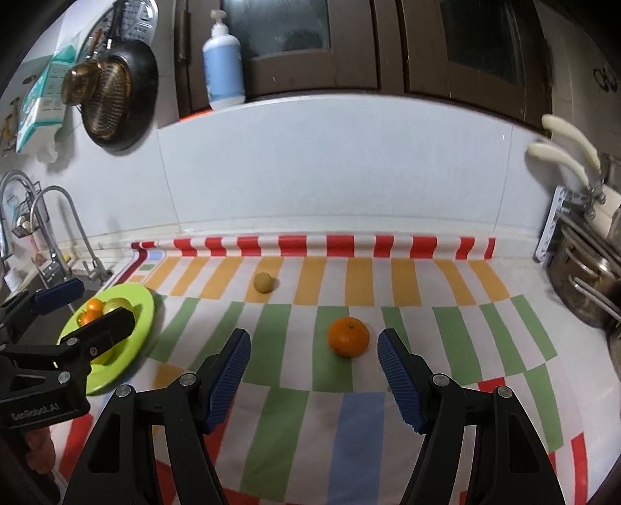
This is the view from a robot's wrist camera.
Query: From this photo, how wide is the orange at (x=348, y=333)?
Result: The orange at (x=348, y=333) is roughly 4.2cm across.
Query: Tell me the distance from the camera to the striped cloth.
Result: The scene depth at the striped cloth is 17.2cm.
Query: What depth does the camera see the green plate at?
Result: The green plate lies at roughly 21.4cm from the camera.
